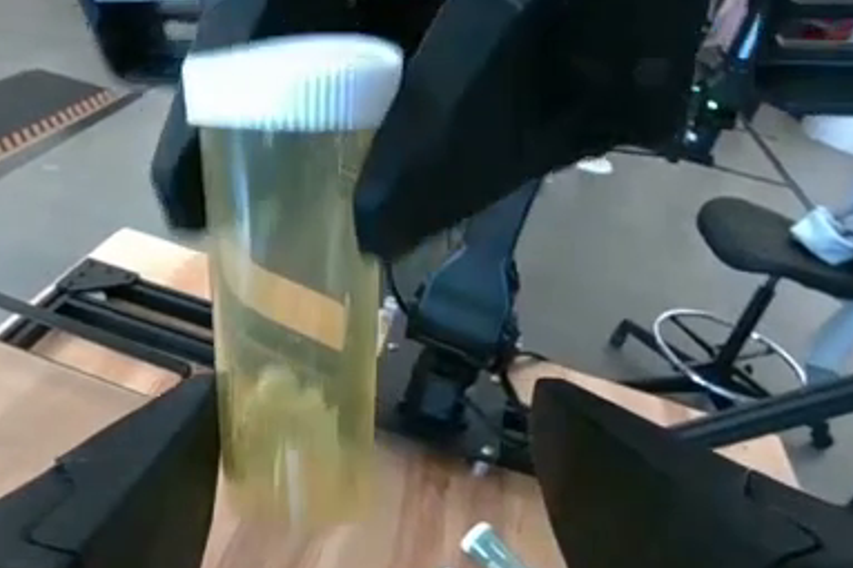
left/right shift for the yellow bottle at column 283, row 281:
left: 16 mm
